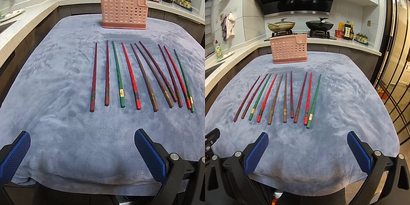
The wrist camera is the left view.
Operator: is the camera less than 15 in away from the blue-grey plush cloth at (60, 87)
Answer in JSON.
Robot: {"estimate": true}
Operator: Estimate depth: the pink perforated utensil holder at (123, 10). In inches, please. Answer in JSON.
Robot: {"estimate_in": 14.7}
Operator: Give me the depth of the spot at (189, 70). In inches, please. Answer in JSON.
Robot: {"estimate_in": 11.7}
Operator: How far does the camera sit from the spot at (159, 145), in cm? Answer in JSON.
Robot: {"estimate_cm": 8.9}
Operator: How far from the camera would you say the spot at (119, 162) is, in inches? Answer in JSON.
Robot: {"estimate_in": 6.9}
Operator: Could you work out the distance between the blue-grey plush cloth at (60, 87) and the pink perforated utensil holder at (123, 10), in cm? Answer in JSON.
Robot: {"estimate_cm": 36.7}
